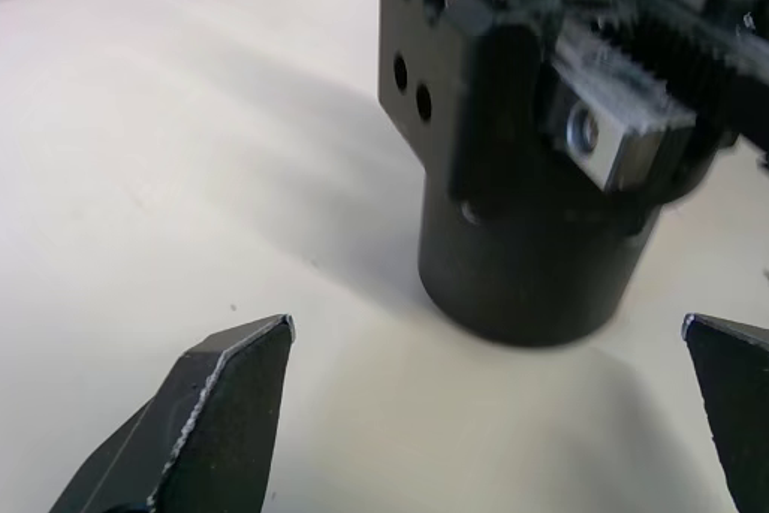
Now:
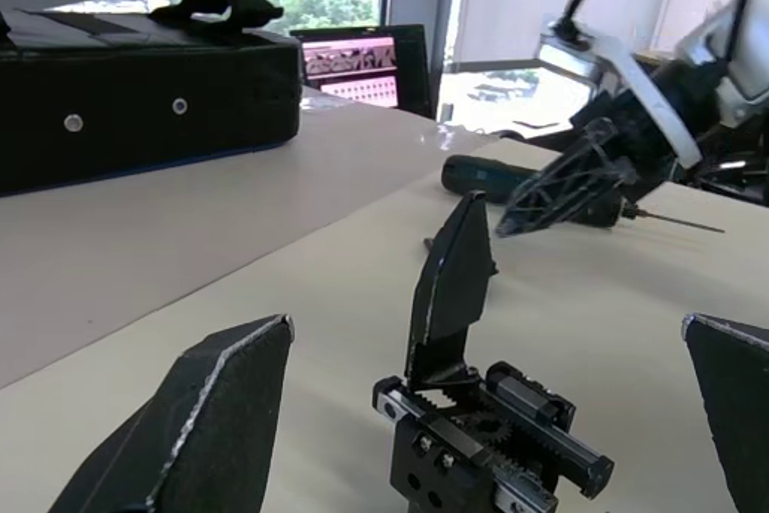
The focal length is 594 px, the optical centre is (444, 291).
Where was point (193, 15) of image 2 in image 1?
out of view
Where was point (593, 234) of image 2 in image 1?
out of view
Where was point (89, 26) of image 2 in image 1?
out of view
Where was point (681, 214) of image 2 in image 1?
out of view
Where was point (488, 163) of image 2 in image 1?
out of view
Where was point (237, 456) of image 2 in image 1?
on the gripper
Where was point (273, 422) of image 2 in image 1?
on the gripper
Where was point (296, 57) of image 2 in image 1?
out of view
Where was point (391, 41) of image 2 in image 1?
out of view
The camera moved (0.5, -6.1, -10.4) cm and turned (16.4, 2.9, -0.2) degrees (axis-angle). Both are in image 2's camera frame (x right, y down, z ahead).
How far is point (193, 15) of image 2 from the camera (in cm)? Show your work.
Match in image 1: out of view, so can't triangulate
Estimated depth ≈ 55.8 cm
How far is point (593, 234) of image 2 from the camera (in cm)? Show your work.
Match in image 1: out of view, so can't triangulate
Estimated depth ≈ 51.7 cm
